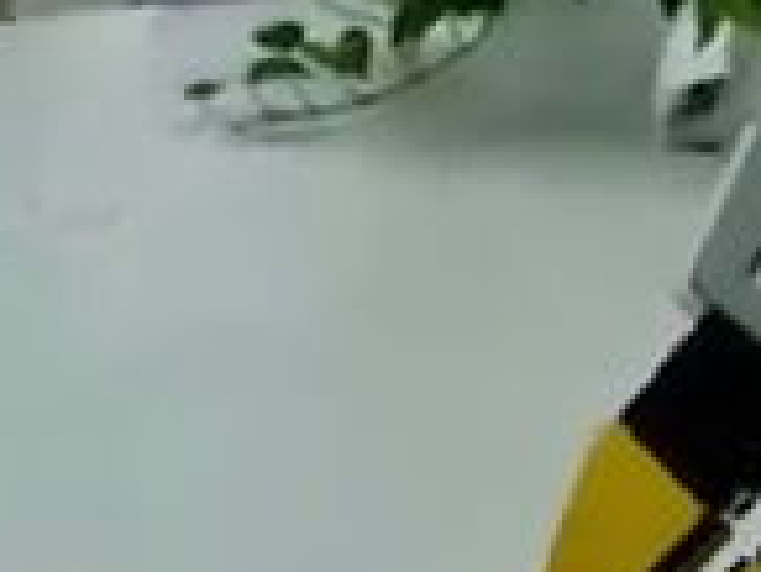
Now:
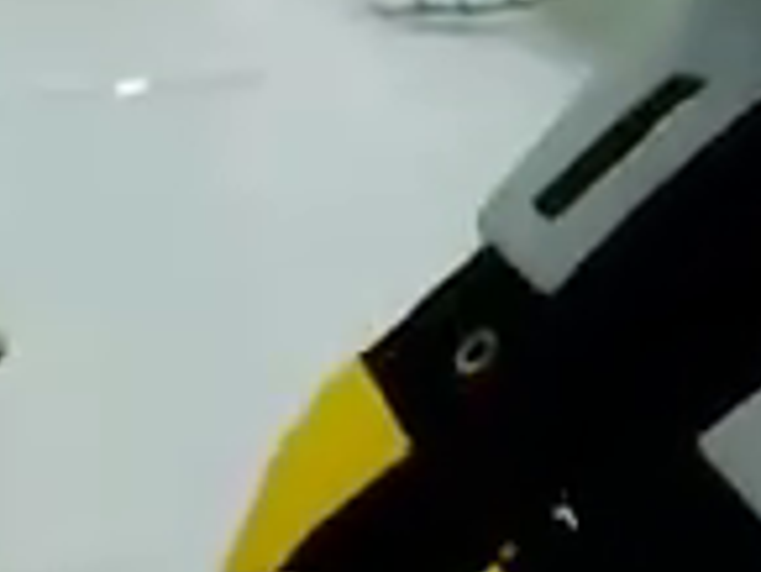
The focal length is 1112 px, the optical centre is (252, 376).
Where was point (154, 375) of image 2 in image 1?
[61, 544]
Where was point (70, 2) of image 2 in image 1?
out of view
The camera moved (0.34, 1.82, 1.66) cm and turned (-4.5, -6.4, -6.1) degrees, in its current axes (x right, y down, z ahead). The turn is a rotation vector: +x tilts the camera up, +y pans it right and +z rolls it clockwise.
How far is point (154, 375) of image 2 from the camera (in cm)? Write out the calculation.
In image 1: (61, 544)
Lens distortion: small
With the camera's turn undone = (61, 544) rotated by (4.5, 6.4, 6.1) degrees = (176, 440)
Parallax in y = 440 - 375 = 65 px
Pixels from centre = 440 - 376 = 64 px
Depth = (focal length · move down - pixels from centre · move ahead) / parallax = (1112 · 1.82 - 64 · 1.66) / 65 = (2023.84 - 106.24) / 65 = 1917.6 / 65 = 29.5 cm
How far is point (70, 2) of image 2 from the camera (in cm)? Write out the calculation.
In image 1: out of view, so can't triangulate
Estimated depth ≈ 66.1 cm
